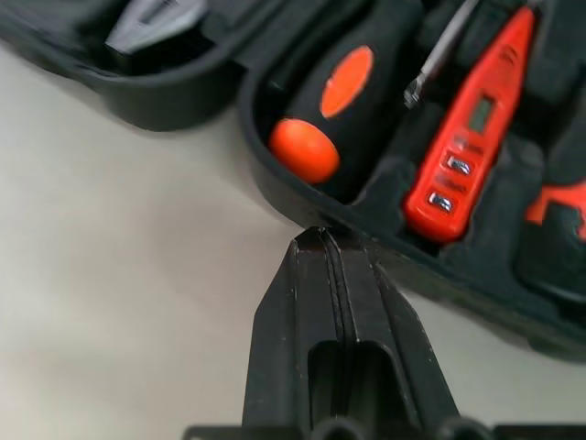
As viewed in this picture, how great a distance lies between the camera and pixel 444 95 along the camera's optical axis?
0.389ft

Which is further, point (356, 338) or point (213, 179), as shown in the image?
point (213, 179)

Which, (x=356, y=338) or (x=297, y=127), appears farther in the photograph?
(x=297, y=127)

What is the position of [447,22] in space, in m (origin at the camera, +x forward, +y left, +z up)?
(0.122, -0.052, 0.067)

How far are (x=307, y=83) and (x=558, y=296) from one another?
0.090 meters

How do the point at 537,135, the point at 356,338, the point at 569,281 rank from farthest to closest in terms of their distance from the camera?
the point at 537,135, the point at 569,281, the point at 356,338

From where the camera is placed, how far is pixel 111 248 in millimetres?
107

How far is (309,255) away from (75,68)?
3.69 inches

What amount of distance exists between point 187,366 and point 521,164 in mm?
113

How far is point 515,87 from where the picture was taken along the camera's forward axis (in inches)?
4.44

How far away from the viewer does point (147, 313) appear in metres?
0.101

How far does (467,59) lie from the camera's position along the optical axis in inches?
4.61

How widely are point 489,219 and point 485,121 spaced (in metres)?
0.031

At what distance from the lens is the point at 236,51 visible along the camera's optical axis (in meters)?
0.112

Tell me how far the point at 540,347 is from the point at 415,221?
0.184 ft

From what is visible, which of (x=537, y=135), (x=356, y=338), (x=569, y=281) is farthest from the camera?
(x=537, y=135)

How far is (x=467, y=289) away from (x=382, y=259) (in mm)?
23

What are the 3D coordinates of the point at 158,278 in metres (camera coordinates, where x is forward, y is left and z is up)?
(0.103, 0.038, -0.016)

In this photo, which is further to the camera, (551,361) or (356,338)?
(551,361)

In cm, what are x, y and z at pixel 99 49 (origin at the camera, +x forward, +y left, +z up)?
(11.5, 6.2, 5.6)

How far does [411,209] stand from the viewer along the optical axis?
0.327 ft

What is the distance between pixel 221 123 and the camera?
12.6cm

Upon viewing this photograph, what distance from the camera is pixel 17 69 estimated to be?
5.14 inches
